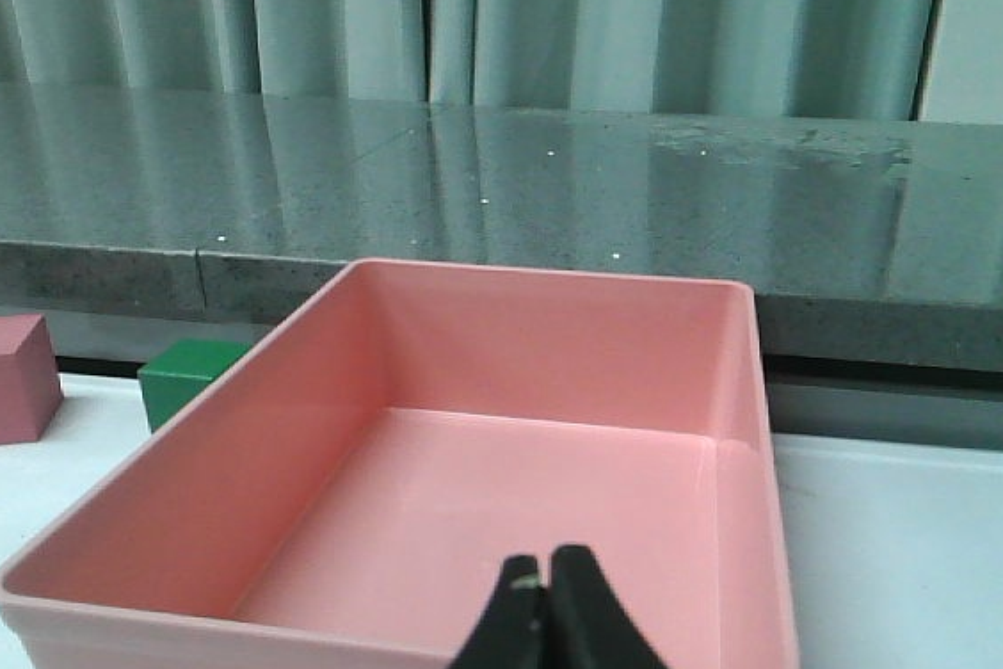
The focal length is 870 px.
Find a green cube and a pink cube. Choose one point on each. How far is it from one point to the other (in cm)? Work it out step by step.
Green cube: at (175, 376), depth ≈ 49.1 cm
Pink cube: at (20, 390), depth ≈ 52.8 cm
Offset across the image ≈ 10.8 cm
Depth offset = 52.8 - 49.1 = 3.7 cm
Total distance = √(offset across the image² + depth offset²) = √(10.8² + 3.7²) = 11.4 cm
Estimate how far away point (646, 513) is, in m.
0.459
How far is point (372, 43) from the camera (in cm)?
96.7
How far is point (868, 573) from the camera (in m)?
0.425
